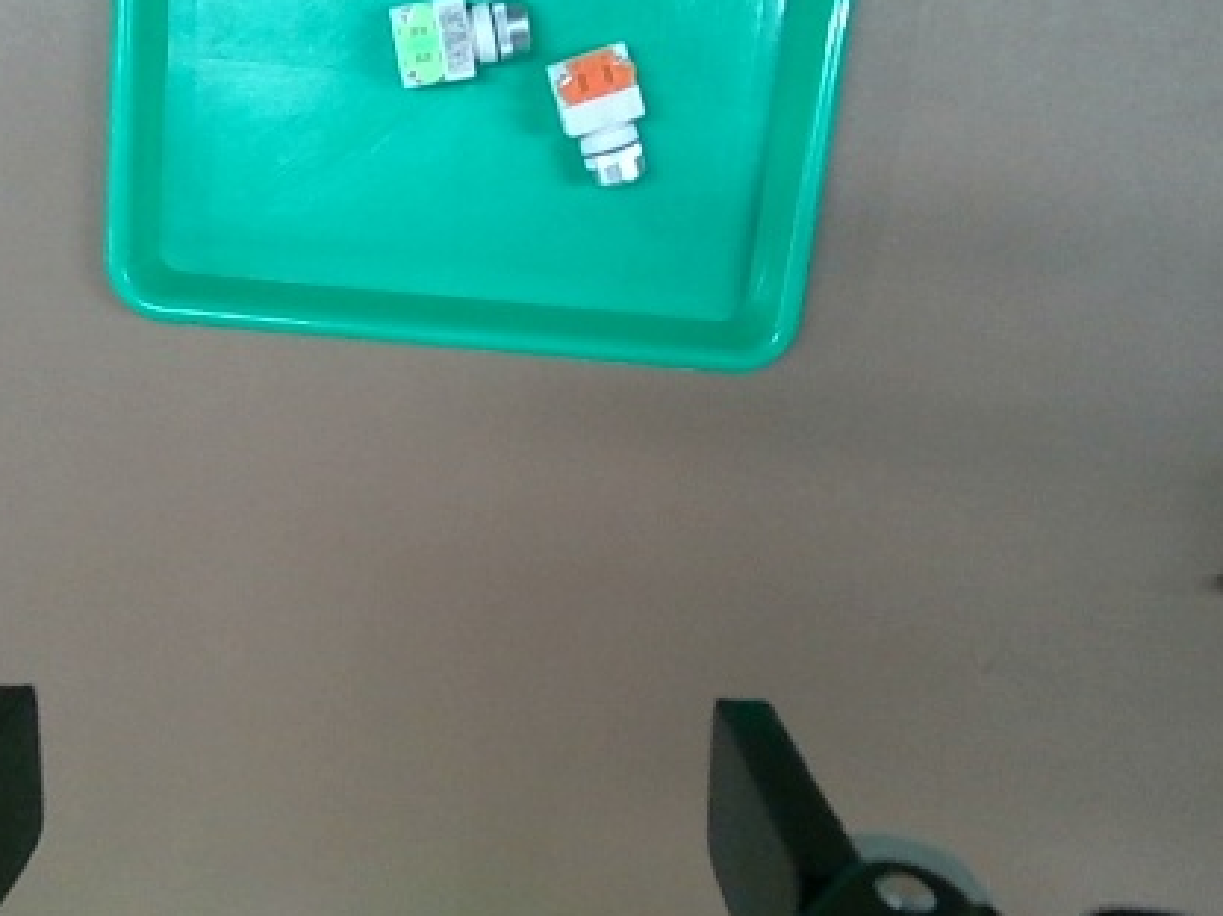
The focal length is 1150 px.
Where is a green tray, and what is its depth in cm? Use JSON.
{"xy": [293, 189], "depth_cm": 56.3}
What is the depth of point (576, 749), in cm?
64.1
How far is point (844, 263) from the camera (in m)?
0.58
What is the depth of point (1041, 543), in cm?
61.7
